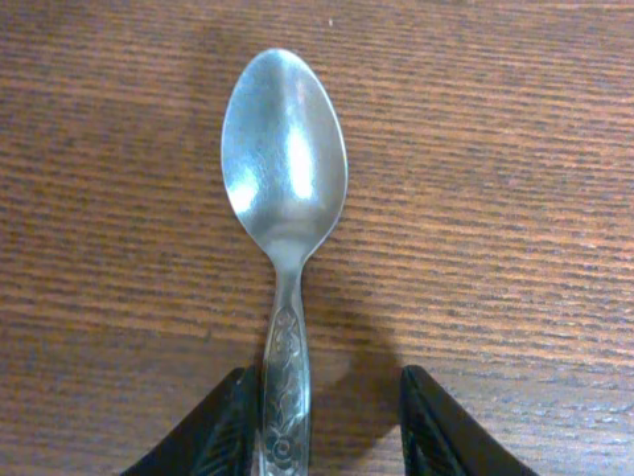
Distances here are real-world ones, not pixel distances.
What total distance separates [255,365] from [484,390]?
0.176ft

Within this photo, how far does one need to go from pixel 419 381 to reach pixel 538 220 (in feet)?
0.17

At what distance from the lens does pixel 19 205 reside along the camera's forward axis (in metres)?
0.11

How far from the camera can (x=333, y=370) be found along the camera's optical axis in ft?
0.33

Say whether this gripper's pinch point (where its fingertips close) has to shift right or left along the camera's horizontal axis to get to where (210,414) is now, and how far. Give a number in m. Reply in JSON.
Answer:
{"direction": "left", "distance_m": 0.020}

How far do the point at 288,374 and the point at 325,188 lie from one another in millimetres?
43

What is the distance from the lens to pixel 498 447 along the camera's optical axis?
5.9 centimetres

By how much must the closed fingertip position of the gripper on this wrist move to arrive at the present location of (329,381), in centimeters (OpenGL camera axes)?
(0.1, 0.0, -0.5)

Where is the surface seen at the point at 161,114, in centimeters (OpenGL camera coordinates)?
(-3.9, 3.1, -11.0)

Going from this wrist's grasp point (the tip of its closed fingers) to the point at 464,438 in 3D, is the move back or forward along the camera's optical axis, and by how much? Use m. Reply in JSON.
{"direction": "back", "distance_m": 0.033}

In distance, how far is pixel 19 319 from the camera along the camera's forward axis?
0.11m

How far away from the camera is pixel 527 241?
101mm

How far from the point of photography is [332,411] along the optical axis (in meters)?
0.10

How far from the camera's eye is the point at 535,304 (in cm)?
10.0

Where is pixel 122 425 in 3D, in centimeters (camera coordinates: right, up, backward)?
(-4.6, -4.4, -10.2)

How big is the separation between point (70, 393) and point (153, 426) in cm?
2.2

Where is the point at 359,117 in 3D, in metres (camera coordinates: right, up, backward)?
(0.011, 0.030, -0.108)

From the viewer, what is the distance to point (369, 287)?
102 mm

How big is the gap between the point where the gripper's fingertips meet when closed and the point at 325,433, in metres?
0.01

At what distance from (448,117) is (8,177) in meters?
0.11

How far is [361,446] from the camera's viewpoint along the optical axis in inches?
3.88
